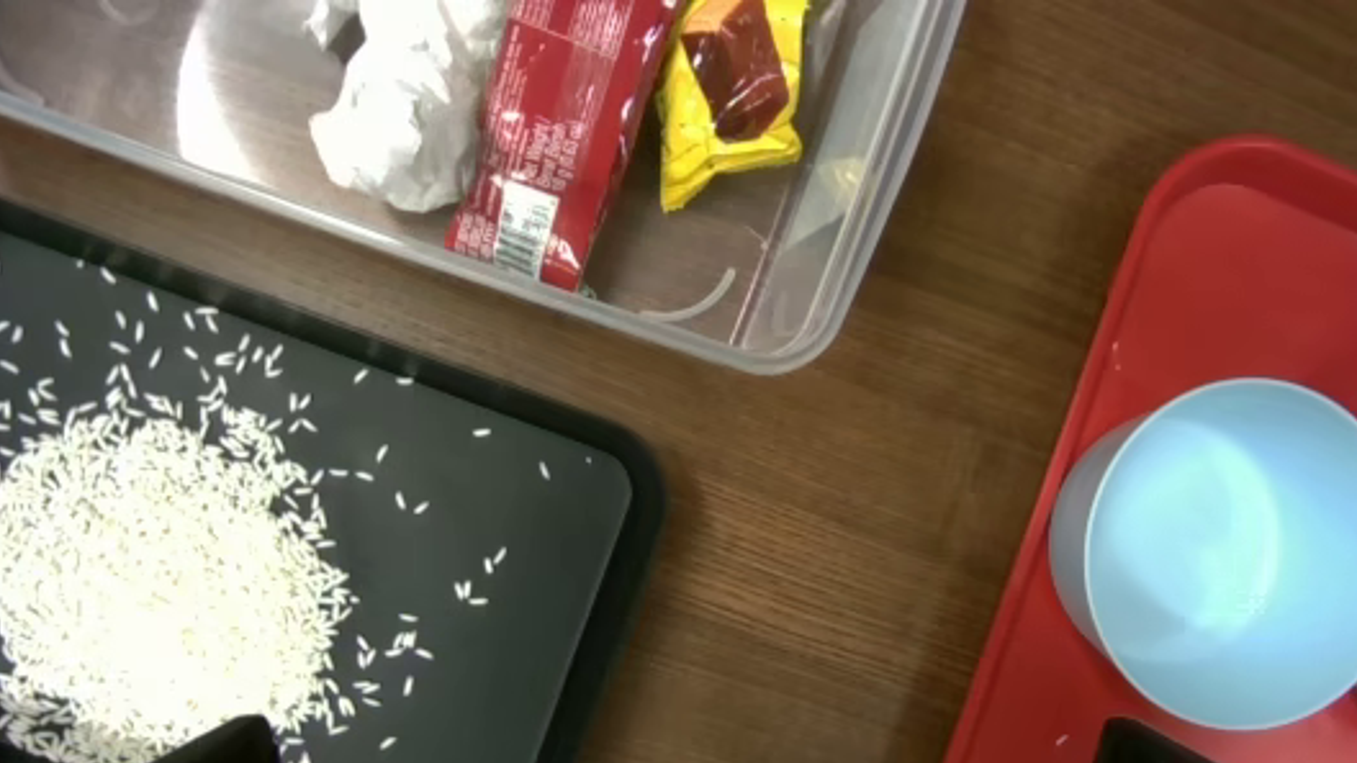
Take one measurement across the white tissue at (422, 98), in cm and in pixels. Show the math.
Actual size ~ 3.8 cm
Opposite edges: (346, 82), (477, 110)
Size in pixels = sqrt((477 - 346)**2 + (110 - 82)**2) = 134 px
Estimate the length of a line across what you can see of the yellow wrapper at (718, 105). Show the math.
Actual size ~ 4.5 cm
Opposite edges: (659, 105), (795, 105)
Size in pixels = 795 - 659 = 136 px
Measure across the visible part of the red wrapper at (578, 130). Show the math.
Actual size ~ 4.5 cm
Opposite edges: (489, 100), (630, 148)
Size in pixels = sqrt((630 - 489)**2 + (148 - 100)**2) = 149 px
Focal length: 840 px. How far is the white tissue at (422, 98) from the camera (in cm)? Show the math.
Depth = focal length * actual size / size in pixels = 840 * 3.8 / 134 = 23.8 cm
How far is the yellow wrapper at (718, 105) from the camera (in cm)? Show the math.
Depth = focal length * actual size / size in pixels = 840 * 4.5 / 136 = 27.8 cm
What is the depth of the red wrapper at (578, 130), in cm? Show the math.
Depth = focal length * actual size / size in pixels = 840 * 4.5 / 149 = 25.4 cm
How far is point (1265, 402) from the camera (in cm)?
28.8
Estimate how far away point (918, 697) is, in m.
0.318
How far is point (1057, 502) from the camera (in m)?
0.312
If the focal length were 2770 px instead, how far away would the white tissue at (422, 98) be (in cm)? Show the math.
Depth = focal length * actual size / size in pixels = 2770 * 3.8 / 134 = 78.6 cm
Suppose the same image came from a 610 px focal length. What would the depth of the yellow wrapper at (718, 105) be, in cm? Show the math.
Depth = focal length * actual size / size in pixels = 610 * 4.5 / 136 = 20.2 cm
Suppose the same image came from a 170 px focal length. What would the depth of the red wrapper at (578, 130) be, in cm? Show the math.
Depth = focal length * actual size / size in pixels = 170 * 4.5 / 149 = 5.1 cm
